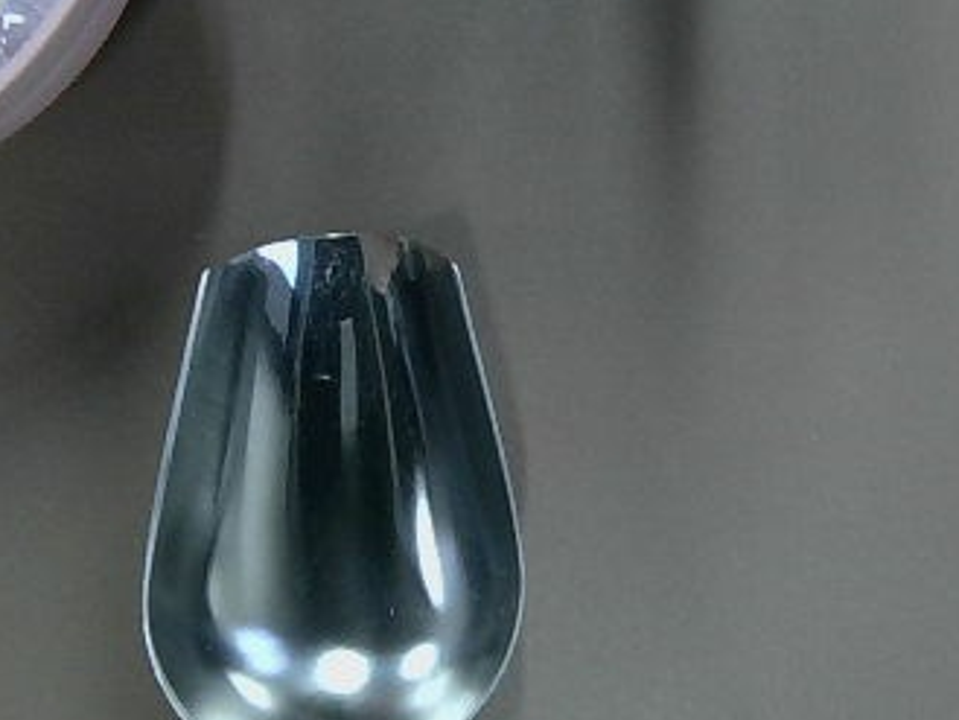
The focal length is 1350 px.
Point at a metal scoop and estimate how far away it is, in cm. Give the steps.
Pixel: (330, 569)
Edges: (153, 663), (508, 663)
Apparent size = 508 - 153 = 355 px
True size ≈ 9.2 cm
Distance from the camera = focal length × true size / apparent size = 1350 × 9.2 / 355 = 35.0 cm
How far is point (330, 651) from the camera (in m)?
0.358
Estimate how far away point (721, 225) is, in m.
0.393
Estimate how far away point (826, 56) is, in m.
0.394
